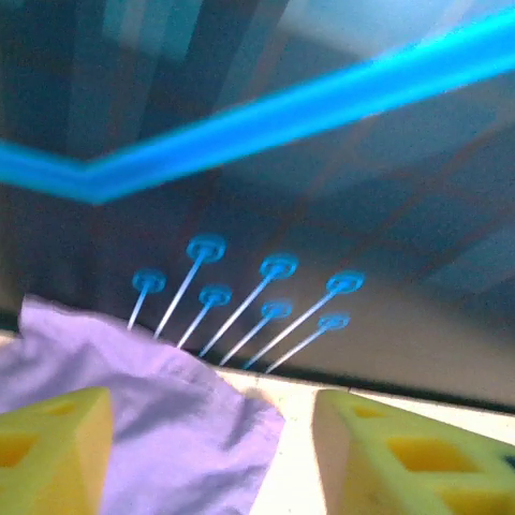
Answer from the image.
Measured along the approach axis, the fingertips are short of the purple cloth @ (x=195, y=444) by 4 inches.
